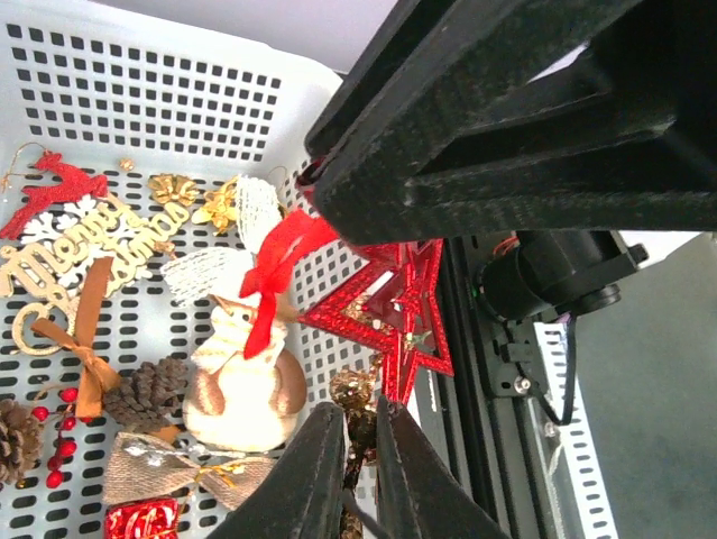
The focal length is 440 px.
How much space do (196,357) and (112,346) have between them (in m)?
0.06

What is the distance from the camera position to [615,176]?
70mm

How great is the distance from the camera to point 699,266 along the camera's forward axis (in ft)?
2.08

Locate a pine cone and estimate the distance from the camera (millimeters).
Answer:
(150, 387), 255 millimeters

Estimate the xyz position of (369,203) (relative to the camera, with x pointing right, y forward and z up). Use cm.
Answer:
(0.2, 7.3, 1.1)

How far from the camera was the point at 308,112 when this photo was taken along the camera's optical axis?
1.112 ft

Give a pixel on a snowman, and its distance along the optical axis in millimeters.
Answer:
(241, 376), 295 millimeters

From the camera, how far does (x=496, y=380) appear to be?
1.291 feet

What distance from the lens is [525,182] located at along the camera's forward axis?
0.238ft

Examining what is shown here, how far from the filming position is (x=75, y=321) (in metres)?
0.27

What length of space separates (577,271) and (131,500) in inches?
12.53

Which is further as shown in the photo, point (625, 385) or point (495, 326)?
point (625, 385)

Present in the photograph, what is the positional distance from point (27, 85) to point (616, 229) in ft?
1.14

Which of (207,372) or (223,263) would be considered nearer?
(207,372)

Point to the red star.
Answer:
[392,320]

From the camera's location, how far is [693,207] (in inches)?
2.65

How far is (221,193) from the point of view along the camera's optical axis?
0.35 metres

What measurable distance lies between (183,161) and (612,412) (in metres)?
0.47

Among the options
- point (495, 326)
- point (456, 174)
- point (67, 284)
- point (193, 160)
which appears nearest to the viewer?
point (456, 174)

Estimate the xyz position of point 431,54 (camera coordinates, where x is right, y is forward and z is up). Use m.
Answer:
(0.010, 0.058, 0.028)
